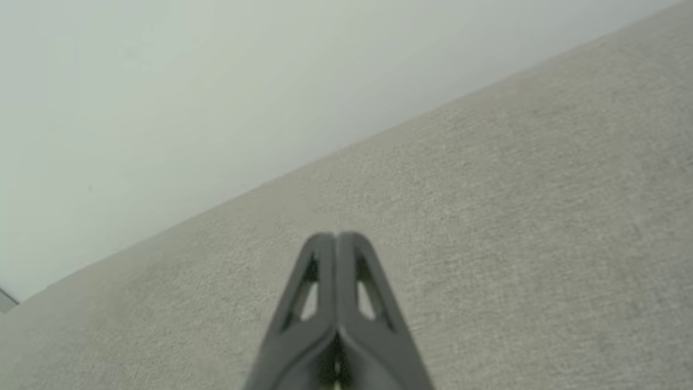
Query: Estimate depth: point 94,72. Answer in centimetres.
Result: 70 cm
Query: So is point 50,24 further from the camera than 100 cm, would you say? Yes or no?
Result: no
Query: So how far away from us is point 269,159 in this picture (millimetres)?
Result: 736 mm
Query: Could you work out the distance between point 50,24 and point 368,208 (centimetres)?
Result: 51 cm
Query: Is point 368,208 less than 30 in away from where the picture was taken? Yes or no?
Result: yes
